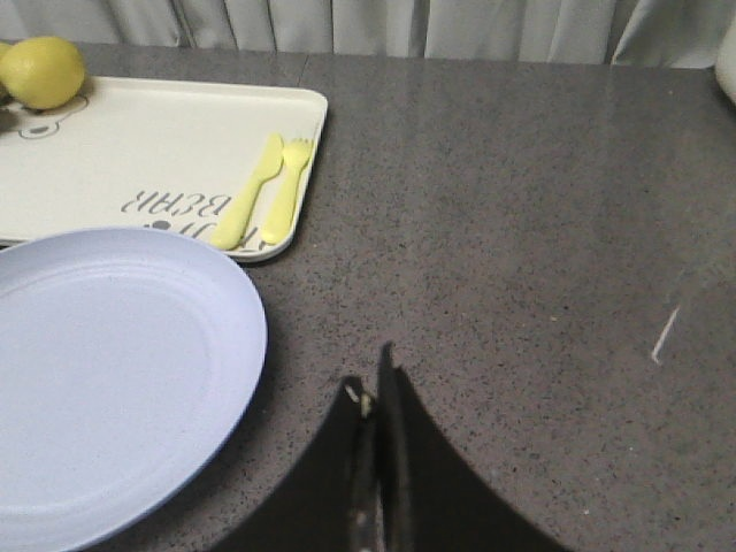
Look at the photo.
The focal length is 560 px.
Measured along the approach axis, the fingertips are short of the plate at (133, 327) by 0.23 m.
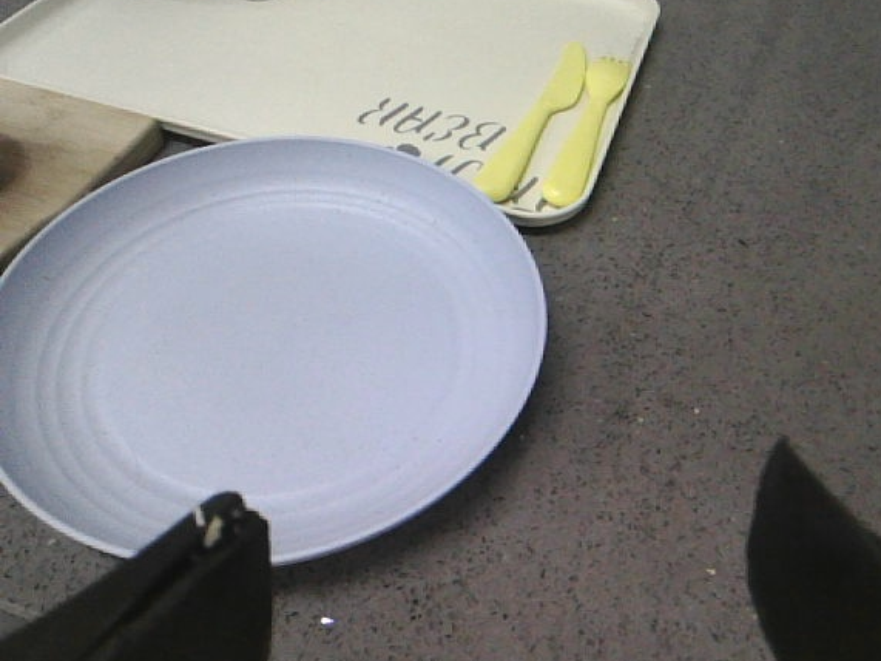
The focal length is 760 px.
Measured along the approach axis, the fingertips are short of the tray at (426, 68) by 0.41 m.
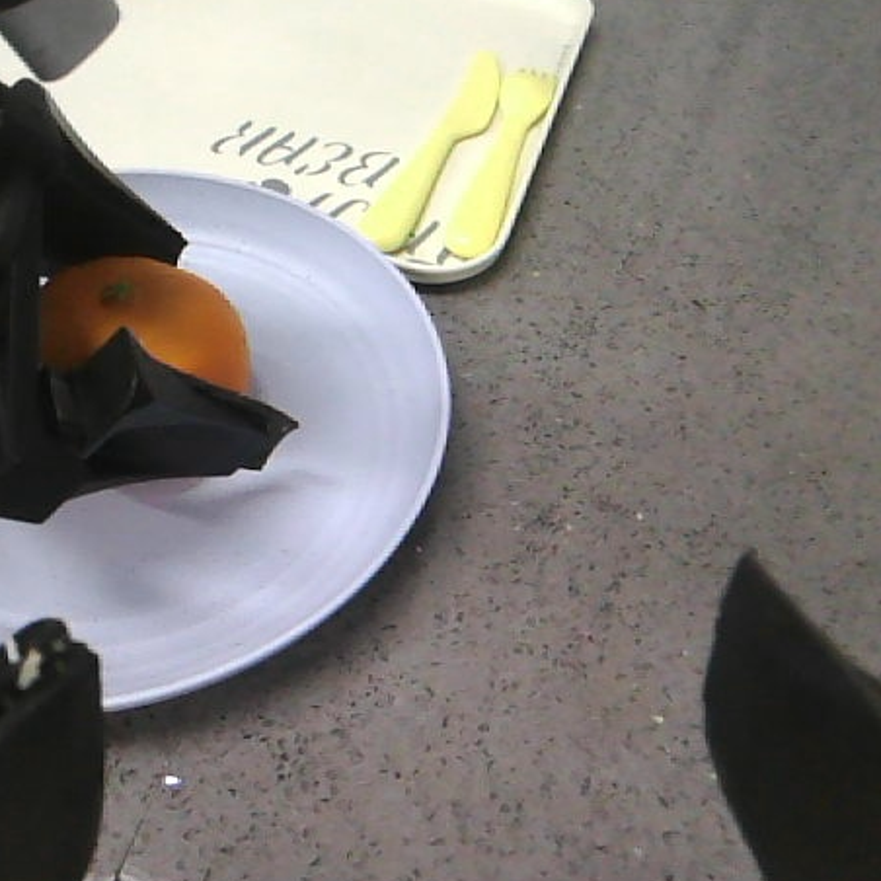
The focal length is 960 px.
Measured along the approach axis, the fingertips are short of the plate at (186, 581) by 0.16 m.
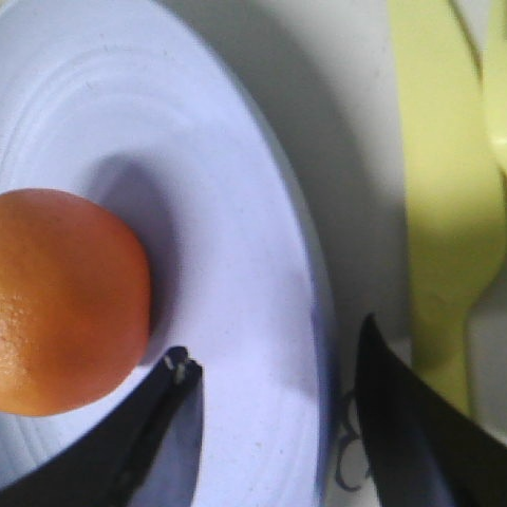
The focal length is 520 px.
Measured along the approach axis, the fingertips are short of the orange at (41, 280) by 0.03 m.
